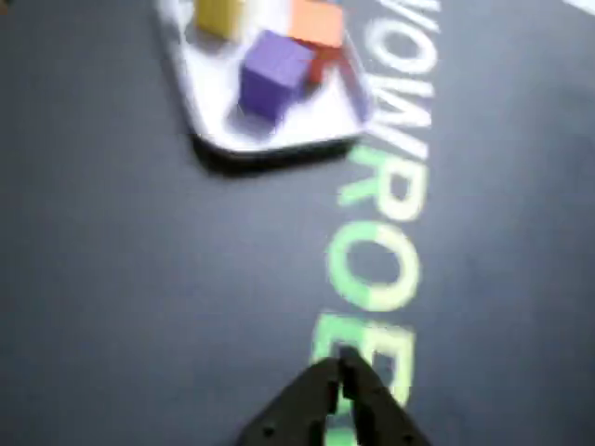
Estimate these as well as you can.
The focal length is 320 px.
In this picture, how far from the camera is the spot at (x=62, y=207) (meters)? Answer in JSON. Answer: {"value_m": 0.121}
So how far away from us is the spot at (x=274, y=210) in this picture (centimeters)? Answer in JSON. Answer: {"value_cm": 14.3}
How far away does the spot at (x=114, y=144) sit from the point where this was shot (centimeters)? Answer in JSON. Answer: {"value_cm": 13.2}
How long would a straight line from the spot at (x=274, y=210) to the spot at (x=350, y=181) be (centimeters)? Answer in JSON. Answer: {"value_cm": 4.1}
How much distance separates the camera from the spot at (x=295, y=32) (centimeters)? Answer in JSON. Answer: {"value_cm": 14.3}
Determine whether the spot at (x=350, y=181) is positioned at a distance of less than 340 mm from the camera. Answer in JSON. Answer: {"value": true}
